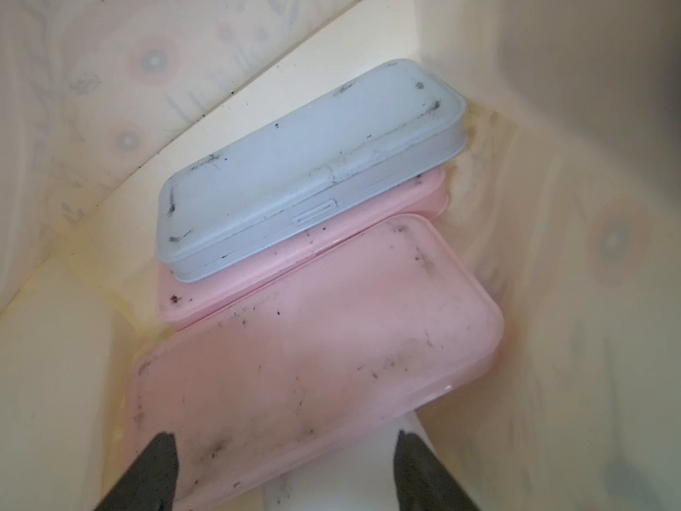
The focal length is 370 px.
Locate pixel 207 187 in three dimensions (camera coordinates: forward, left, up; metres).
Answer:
(0.222, 0.085, 0.040)

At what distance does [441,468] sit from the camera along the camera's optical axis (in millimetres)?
85

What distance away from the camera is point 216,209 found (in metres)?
0.211

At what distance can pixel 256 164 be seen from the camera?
0.721 feet

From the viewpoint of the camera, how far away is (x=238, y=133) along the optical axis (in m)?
0.238

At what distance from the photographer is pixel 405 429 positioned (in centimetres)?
21.0

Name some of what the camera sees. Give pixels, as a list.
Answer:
- pink case (309,367)

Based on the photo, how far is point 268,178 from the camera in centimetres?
21.2

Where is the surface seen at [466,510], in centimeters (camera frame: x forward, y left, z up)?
(7.4, -2.2, -4.4)

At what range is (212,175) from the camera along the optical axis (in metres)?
0.226

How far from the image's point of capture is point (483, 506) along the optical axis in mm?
203
